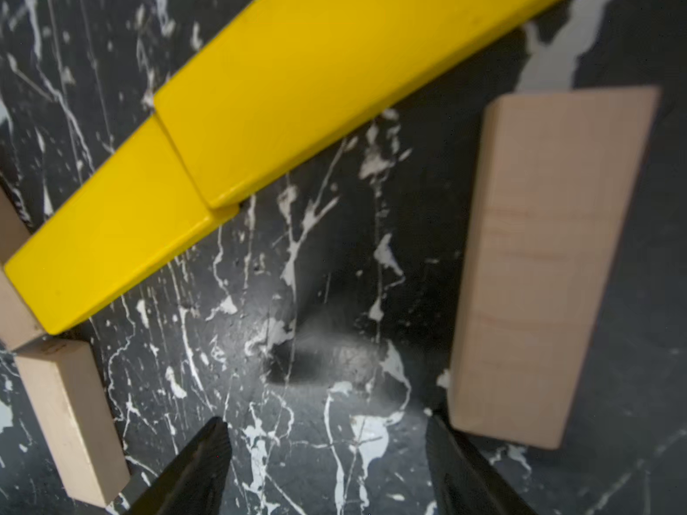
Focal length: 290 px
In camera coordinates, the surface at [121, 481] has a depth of 138 millimetres.
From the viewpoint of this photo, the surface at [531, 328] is 70 millimetres away.
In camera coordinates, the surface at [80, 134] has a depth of 94 millimetres.
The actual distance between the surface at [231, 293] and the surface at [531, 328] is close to 87 millimetres.
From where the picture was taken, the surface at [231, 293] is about 99 millimetres away.
